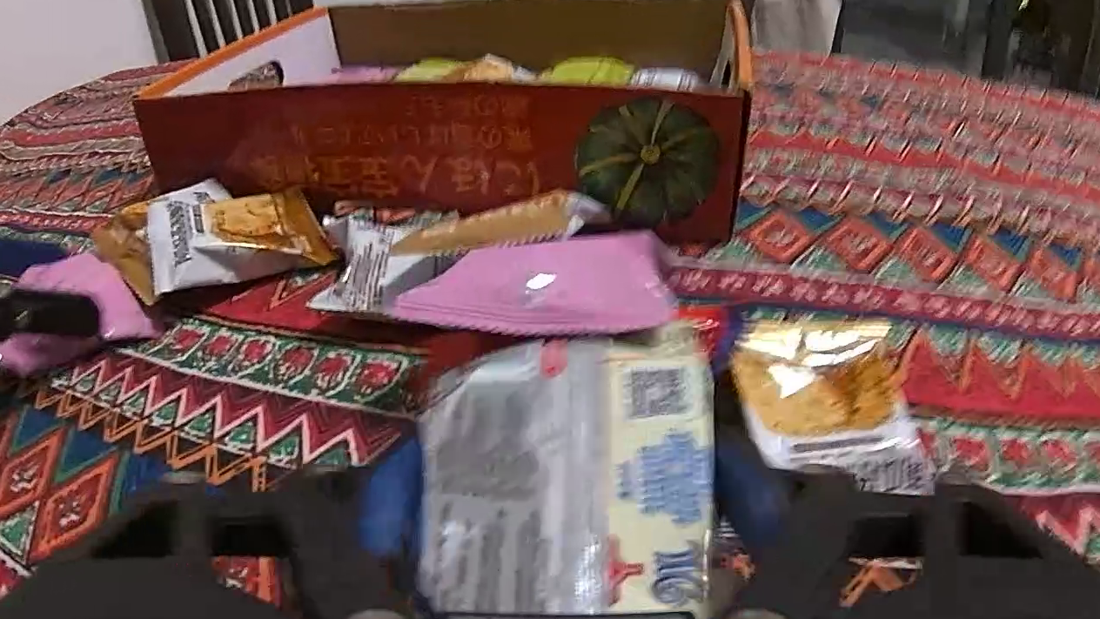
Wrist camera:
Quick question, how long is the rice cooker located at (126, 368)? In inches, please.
not in this picture
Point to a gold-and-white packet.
(821, 397)
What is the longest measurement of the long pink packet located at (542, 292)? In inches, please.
approx. 3.0 inches
